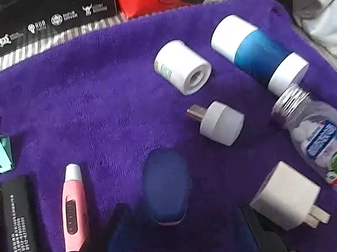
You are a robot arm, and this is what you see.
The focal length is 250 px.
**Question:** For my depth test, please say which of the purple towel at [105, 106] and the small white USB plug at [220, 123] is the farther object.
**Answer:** purple towel

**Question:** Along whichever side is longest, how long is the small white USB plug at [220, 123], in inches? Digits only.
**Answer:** 1.4

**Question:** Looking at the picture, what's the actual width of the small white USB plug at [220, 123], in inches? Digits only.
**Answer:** 0.9

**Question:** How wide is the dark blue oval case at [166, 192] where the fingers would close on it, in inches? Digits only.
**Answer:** 0.9

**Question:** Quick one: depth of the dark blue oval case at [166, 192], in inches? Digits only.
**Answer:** 4.4

